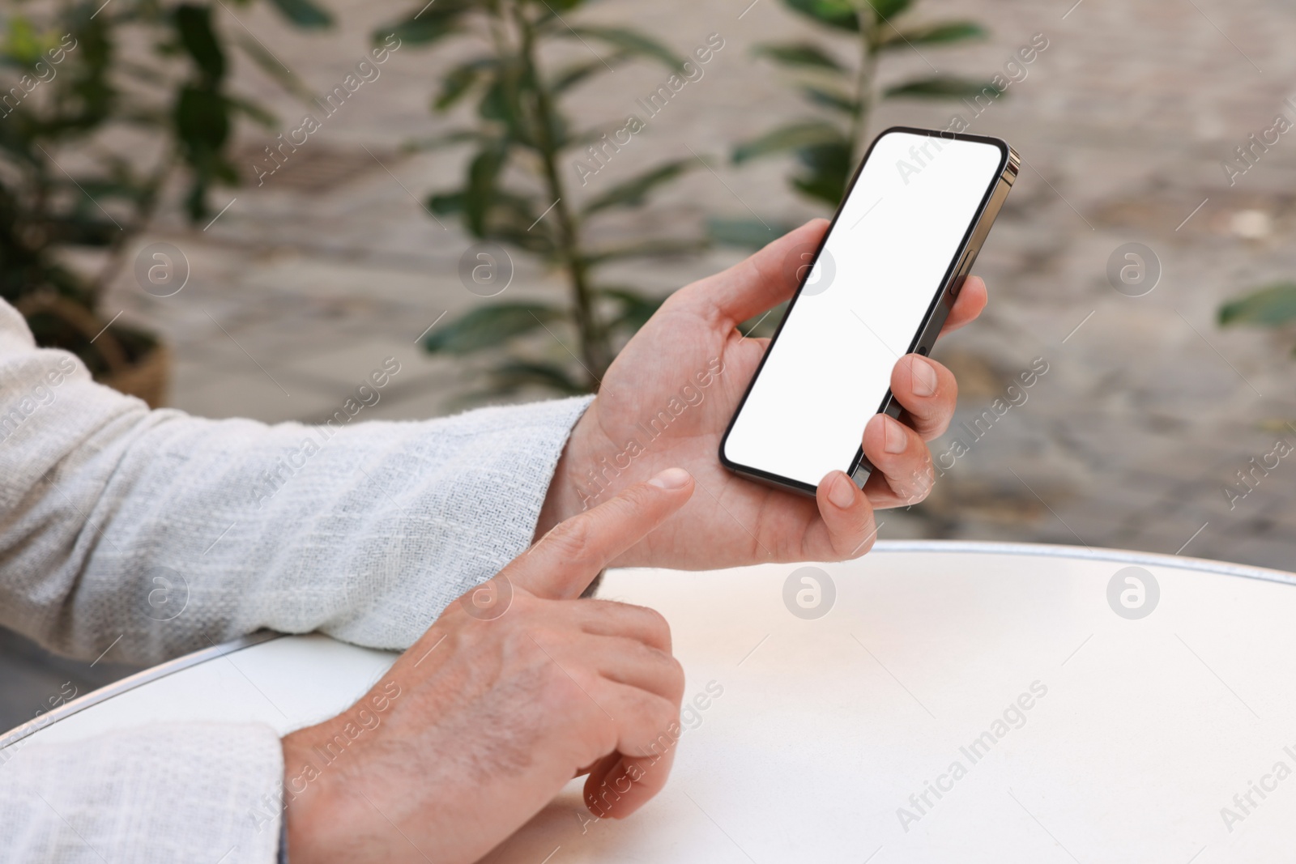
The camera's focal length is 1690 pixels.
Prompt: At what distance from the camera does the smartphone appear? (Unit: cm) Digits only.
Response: 58.0

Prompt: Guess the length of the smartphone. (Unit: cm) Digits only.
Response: 13.8

